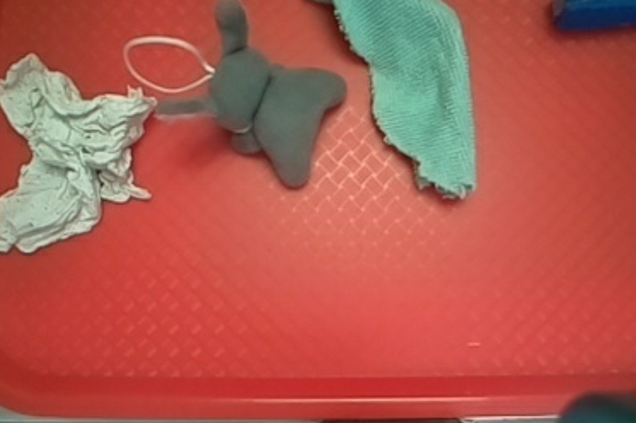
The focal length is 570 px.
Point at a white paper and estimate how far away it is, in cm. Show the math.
Position in the image: (62, 156)
Edge pixels: (69, 77), (69, 237)
Size in pixels = 237 − 77 = 160 px
Physical size ≈ 7.9 cm
Distance from the camera = focal length × physical size ÷ size in pixels = 570 × 7.9 ÷ 160 = 28.1 cm
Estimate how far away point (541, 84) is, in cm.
28.6
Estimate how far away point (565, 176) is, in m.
0.283
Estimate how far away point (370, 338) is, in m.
0.277
